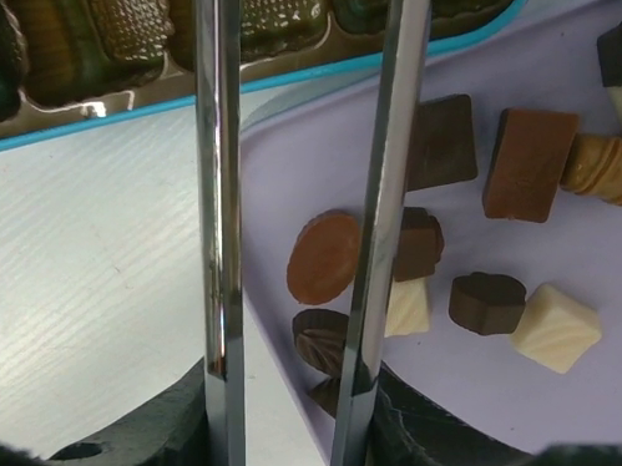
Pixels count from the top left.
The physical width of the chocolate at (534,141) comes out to 2.2 cm.
